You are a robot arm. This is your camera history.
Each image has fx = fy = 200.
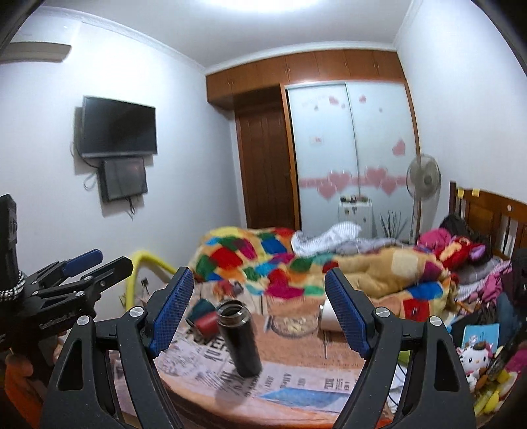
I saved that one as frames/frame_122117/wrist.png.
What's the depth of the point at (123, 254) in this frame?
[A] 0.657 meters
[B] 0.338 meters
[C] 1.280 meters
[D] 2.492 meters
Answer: C
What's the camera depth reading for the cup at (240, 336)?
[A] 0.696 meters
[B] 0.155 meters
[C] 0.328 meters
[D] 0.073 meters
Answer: C
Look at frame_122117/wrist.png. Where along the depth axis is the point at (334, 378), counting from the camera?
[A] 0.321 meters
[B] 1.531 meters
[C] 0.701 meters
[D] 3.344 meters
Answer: A
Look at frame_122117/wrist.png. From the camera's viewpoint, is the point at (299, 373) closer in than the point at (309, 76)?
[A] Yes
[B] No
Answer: A
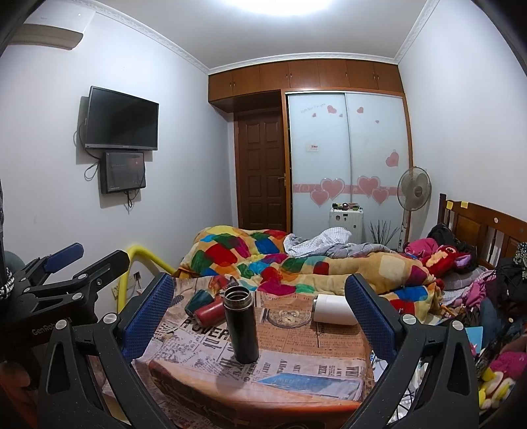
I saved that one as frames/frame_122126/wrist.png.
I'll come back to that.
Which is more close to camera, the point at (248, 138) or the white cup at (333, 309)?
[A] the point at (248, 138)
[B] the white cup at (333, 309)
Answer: B
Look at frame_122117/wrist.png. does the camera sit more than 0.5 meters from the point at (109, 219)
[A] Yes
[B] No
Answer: A
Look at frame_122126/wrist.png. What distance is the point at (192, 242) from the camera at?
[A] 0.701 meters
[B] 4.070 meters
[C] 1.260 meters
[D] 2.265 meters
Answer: D
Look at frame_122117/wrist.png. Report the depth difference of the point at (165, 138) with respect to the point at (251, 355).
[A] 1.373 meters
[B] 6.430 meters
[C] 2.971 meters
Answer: A
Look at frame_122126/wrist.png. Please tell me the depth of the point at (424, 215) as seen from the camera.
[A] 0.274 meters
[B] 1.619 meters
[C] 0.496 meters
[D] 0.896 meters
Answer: B
